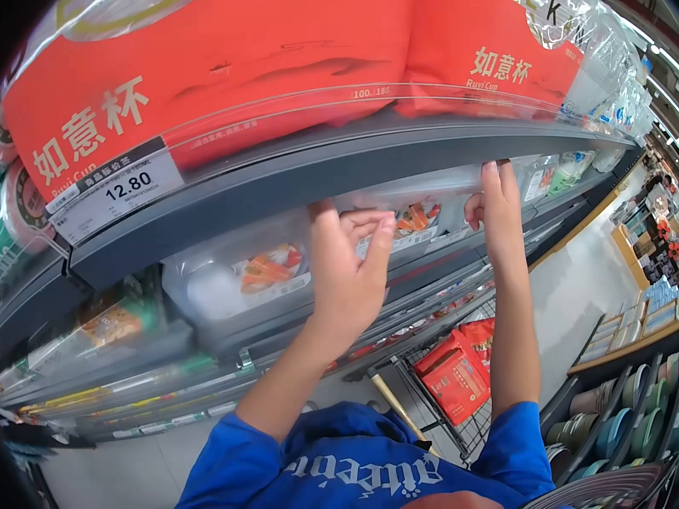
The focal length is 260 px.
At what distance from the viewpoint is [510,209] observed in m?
0.246

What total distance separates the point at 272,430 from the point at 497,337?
344 millimetres

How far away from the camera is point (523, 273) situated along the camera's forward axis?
0.262 metres

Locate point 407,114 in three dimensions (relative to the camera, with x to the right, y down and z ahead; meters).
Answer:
(0.053, -0.115, 0.187)

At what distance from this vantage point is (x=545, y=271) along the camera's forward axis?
196.8cm

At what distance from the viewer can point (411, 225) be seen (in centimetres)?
37.8

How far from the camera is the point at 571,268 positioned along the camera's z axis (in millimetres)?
2084

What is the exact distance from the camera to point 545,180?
497mm

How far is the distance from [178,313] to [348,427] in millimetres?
410

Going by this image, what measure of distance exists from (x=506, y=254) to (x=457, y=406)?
932mm

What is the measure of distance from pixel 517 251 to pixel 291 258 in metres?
0.276

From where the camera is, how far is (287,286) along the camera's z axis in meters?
0.352

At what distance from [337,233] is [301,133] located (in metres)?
0.090

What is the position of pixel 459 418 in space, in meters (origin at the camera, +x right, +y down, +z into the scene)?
(0.504, 0.705, 0.870)

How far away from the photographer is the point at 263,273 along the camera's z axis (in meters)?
0.316

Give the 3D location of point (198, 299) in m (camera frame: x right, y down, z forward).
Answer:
(-0.182, 0.056, 0.299)

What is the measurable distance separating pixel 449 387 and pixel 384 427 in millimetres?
558

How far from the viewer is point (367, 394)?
4.755 ft
